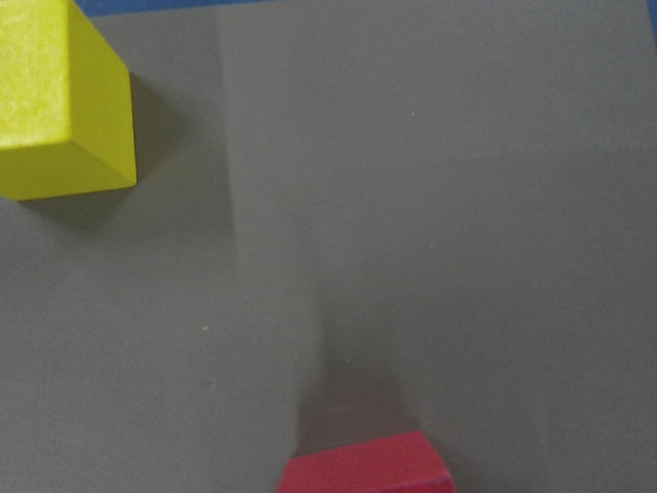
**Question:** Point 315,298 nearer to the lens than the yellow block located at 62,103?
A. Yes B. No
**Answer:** B

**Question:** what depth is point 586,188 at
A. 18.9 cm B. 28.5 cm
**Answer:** A

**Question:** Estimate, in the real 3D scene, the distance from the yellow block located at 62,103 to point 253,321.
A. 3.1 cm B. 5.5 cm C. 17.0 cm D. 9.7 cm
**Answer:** D

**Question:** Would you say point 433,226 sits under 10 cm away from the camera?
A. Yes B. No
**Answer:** B

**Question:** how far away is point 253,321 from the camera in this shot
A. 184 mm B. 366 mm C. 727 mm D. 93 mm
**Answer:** A

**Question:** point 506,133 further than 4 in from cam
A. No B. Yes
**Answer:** B

